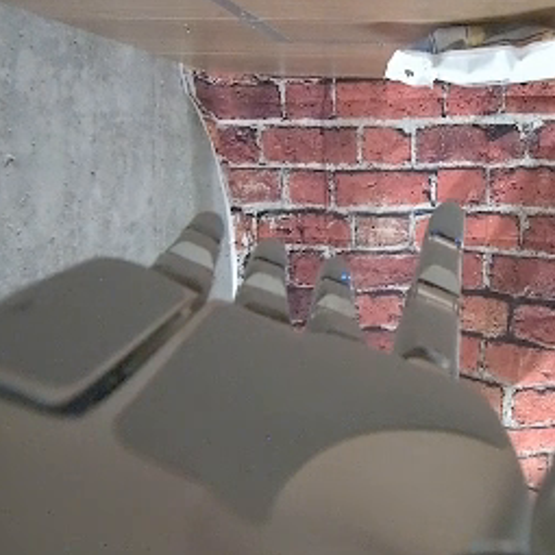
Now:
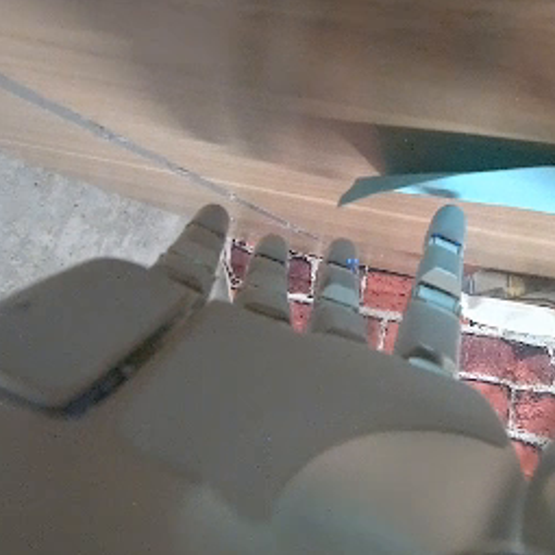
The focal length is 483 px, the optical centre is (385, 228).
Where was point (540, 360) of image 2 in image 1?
[511, 137]
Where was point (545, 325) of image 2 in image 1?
[505, 66]
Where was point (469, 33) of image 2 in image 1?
out of view
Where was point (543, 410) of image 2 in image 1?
[516, 182]
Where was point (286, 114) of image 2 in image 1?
out of view
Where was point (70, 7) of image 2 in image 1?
out of view
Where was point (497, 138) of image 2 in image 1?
out of view
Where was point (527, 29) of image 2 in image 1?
out of view
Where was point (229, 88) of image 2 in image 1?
out of view
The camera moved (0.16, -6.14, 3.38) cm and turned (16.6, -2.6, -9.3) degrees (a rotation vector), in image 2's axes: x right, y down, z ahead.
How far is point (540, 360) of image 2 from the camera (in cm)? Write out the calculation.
In image 1: (511, 137)
Lens distortion: small, but non-square pixels can throw off triangulation
Estimated depth ~ 76.7 cm
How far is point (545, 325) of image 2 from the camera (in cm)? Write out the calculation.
In image 1: (505, 66)
Lens distortion: small, but non-square pixels can throw off triangulation
Estimated depth ~ 40.9 cm
